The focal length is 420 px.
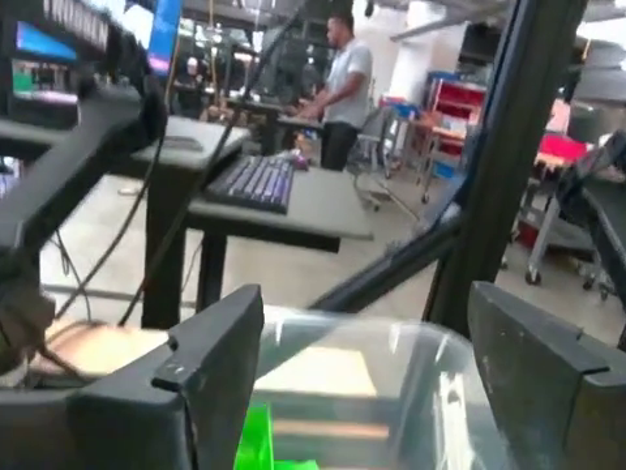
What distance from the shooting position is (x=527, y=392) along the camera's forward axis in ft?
0.248

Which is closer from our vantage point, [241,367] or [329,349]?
[241,367]

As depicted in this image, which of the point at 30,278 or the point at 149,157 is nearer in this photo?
the point at 30,278

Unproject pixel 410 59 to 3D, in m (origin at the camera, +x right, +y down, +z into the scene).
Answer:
(1.020, -1.846, 4.456)

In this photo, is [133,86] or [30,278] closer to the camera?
[30,278]

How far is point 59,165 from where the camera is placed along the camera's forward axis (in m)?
0.383

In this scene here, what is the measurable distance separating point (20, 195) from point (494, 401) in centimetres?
38.7

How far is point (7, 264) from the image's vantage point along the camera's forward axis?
0.966ft

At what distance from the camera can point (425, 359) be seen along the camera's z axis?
30.2cm

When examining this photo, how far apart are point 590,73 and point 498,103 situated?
5.245m

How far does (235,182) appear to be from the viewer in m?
0.900

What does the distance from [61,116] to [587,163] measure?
91.4 centimetres

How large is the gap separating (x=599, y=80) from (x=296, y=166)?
14.692 feet

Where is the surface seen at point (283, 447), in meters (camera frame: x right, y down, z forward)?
(-0.022, 0.160, 0.315)

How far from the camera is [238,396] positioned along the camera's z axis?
8.4 cm

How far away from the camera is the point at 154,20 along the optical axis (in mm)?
1087

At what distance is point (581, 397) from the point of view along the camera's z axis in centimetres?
6.2

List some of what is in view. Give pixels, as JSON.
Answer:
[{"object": "clear bin", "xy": [411, 359]}]
